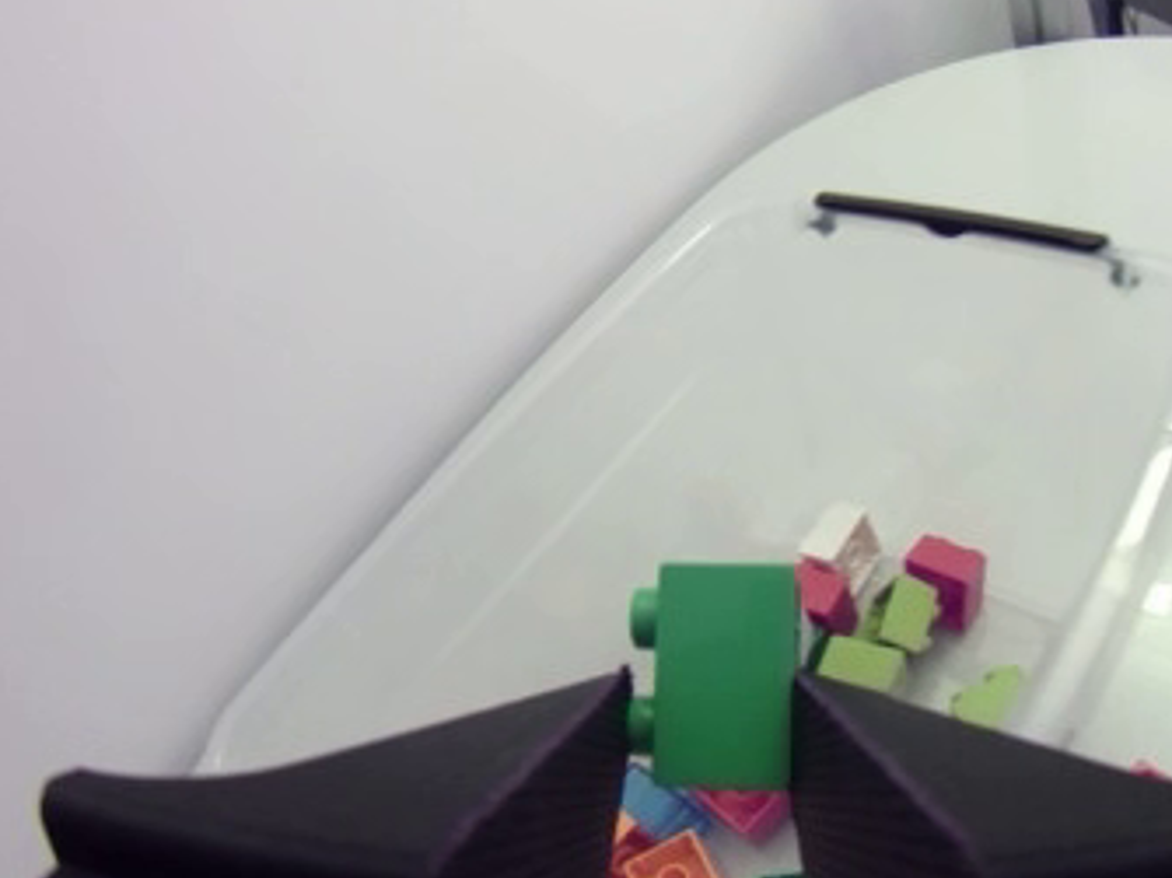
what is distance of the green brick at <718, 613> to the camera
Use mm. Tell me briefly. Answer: The depth of the green brick at <718, 613> is 100 mm.
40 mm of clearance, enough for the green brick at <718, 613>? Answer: Yes.
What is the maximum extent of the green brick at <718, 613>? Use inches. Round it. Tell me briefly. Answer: The length of the green brick at <718, 613> is about 1 in.
